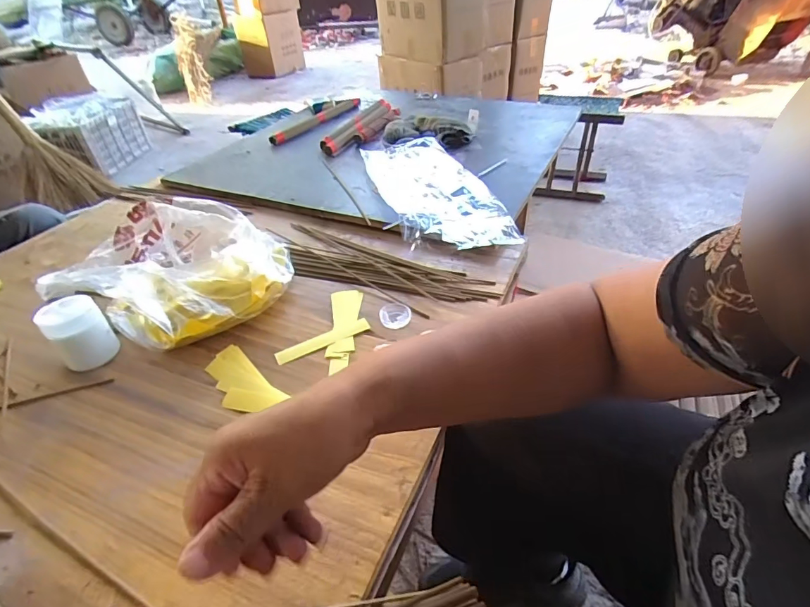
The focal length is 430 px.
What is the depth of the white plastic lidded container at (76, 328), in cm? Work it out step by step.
Opposite edges: (55, 300), (103, 365)
Actual span ~ 9.2 cm
Span in pixels = sqrt((103 - 55)**2 + (365 - 300)**2) = 81 px
Depth = focal length * actual span / span in pixels = 430 * 9.2 / 81 = 48.8 cm
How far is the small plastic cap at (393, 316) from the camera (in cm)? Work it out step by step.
Opposite edges: (378, 316), (412, 316)
Actual span ~ 4.0 cm
Span in pixels = 412 - 378 = 34 px
Depth = focal length * actual span / span in pixels = 430 * 4.0 / 34 = 50.6 cm
